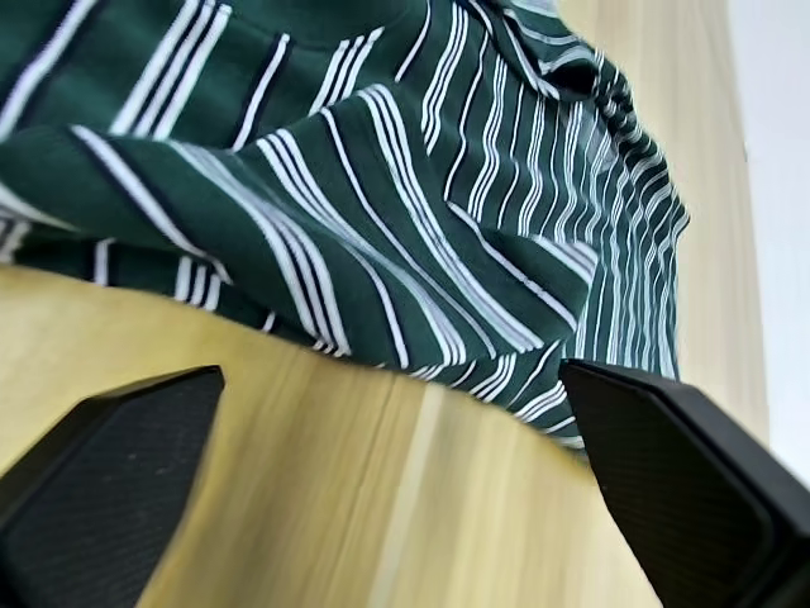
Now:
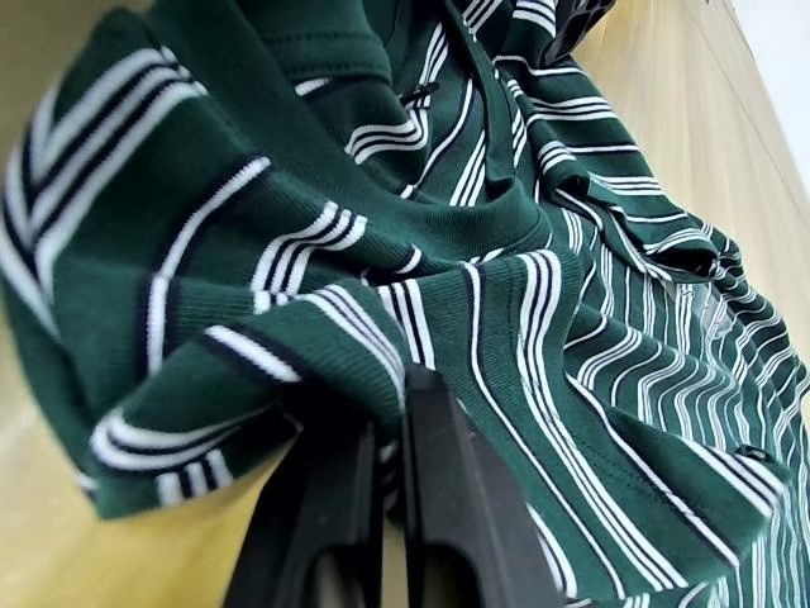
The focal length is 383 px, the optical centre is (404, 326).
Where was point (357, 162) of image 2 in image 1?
out of view
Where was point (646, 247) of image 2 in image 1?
[540, 64]
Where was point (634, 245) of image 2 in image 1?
[528, 59]
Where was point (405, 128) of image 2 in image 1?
out of view
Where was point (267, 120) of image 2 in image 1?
out of view
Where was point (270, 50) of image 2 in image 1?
out of view
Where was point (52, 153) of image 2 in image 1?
out of view
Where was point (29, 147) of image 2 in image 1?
out of view
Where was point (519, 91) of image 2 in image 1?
out of view
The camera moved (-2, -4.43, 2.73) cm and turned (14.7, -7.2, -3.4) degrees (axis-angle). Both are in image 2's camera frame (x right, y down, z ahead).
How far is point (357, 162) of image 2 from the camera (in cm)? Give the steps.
Match in image 1: out of view, so can't triangulate
Estimated depth: about 12.1 cm
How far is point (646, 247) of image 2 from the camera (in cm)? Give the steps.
Match in image 1: (540, 64)
Lens distortion: small
With the camera's turn undone = (540, 64) rotated by (-14.7, 7.2, 3.4) degrees = (587, 189)
Disparity in x = 587 - 646 = -59 px
Pixels from centre = 587 - 404 = 183 px
Depth = (focal length * move right - pixels from centre * move ahead) / disparity = (383 * (-2) - 183 * 2.73) / (-59) = (-766 - 499.59) / (-59) = -1265.59 / (-59) = 21.5 cm
